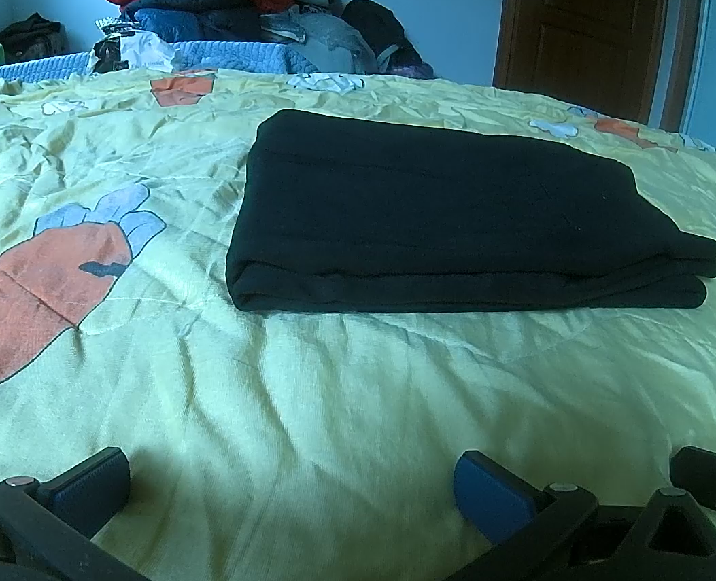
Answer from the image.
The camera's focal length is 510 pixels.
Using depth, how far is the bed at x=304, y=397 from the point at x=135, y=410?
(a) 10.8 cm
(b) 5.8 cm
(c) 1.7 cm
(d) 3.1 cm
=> b
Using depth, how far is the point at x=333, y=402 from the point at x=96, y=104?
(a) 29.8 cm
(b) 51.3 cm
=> b
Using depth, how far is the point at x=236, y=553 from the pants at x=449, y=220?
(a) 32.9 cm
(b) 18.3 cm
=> b
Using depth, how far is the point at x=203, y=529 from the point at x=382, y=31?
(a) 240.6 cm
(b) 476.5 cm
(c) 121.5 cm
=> a
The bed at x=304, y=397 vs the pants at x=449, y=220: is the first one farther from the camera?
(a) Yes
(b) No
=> b
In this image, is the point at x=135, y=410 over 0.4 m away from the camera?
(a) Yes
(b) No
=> b
